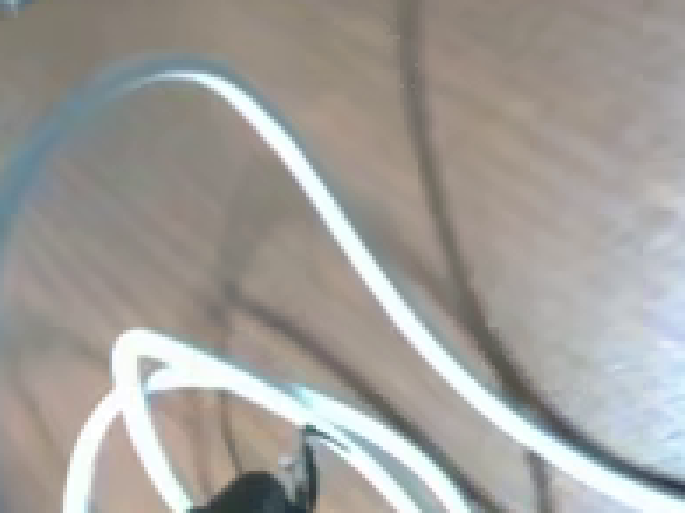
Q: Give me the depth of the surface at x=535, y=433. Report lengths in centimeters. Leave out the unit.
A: 16.5
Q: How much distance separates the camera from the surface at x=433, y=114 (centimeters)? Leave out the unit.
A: 15.9
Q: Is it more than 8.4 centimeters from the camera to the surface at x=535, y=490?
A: yep
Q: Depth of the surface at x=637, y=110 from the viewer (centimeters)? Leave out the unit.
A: 13.0
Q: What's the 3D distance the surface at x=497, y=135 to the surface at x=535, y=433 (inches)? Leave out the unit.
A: 1.8
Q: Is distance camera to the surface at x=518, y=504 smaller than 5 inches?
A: nope
